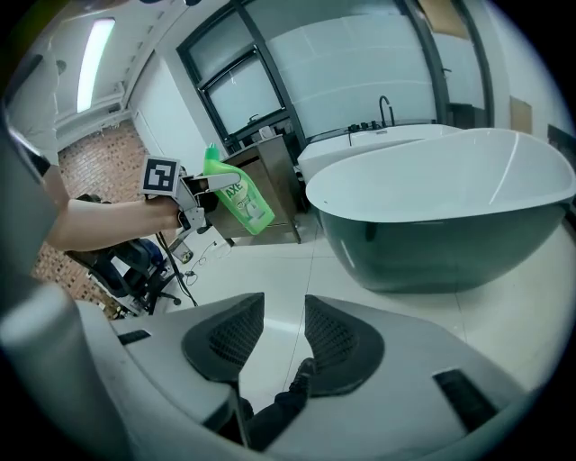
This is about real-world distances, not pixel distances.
the point at (175, 212)–the point at (304, 120) distance - 152.2 cm.
the point at (311, 183)–the point at (336, 110) distance - 115.7 cm.
the point at (176, 131)–the point at (303, 298) distance - 219.6 cm.
deeper of the point at (175, 212) and the point at (304, 120) - The point at (304, 120).
the point at (303, 298) z distance from camera - 69.7 cm.
